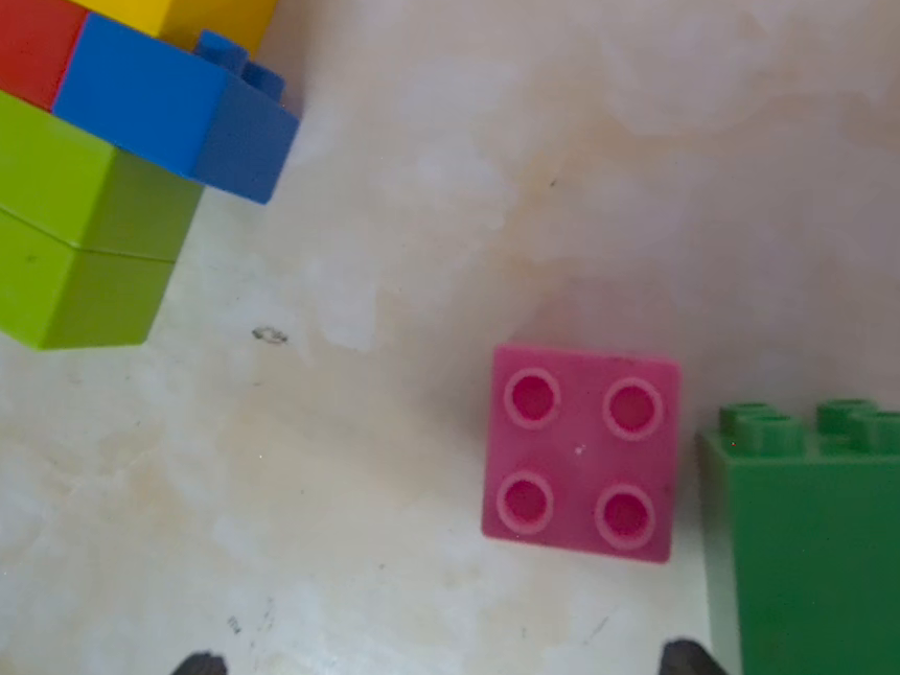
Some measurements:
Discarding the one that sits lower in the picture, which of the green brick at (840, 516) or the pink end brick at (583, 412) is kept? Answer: the pink end brick
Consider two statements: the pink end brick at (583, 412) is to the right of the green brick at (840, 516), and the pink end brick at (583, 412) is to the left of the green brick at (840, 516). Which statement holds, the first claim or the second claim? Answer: the second claim
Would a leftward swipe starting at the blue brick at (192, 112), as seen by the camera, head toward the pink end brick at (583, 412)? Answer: no
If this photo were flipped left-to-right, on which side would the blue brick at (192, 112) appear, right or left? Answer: right
